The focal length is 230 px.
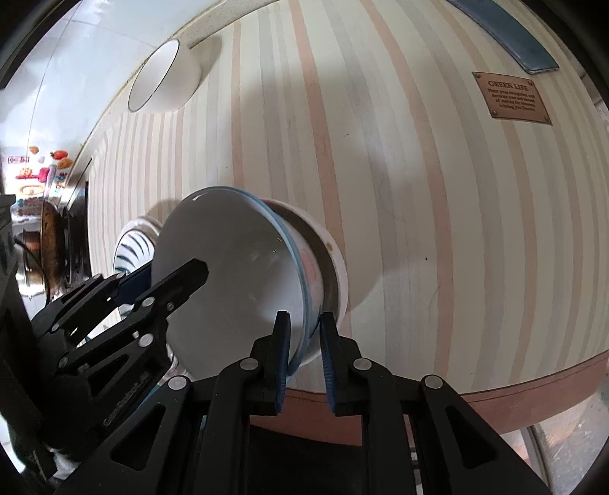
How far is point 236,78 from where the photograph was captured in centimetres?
18.5

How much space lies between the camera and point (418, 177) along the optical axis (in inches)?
5.55

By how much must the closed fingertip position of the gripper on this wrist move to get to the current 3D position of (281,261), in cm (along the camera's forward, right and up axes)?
(2.4, -1.7, 3.5)

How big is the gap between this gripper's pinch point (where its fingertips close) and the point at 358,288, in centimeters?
5.5

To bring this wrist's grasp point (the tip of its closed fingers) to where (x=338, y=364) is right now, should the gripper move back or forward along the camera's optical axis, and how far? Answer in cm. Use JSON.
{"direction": "back", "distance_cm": 5.3}

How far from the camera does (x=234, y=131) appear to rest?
19.2cm

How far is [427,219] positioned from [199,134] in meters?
0.233

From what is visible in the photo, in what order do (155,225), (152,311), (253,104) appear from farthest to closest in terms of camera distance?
1. (155,225)
2. (253,104)
3. (152,311)

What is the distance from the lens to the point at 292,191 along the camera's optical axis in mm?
177

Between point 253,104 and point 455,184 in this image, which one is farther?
point 253,104

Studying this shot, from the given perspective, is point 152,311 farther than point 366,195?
No

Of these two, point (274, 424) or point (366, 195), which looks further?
point (274, 424)

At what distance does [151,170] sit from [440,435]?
1.173 ft

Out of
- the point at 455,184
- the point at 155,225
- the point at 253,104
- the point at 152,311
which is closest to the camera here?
the point at 152,311

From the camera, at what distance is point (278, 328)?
9.5 centimetres

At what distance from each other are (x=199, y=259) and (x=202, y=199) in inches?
1.83

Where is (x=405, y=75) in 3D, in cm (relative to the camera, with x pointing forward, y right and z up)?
(12.9, 7.8, 14.2)

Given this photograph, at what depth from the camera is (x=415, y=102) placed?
0.431 ft

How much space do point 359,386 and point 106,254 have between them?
0.494 metres

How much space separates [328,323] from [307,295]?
0.057 feet

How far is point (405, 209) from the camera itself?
0.484ft

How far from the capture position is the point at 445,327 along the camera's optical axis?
144mm

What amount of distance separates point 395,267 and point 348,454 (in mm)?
201

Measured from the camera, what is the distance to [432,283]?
0.145 metres

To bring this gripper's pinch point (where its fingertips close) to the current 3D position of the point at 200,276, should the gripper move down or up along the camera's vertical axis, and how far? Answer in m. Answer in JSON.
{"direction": "up", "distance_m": 0.026}

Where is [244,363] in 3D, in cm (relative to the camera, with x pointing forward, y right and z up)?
(7.4, -2.1, -3.6)

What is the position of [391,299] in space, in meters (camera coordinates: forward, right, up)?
(0.158, 0.062, -0.029)
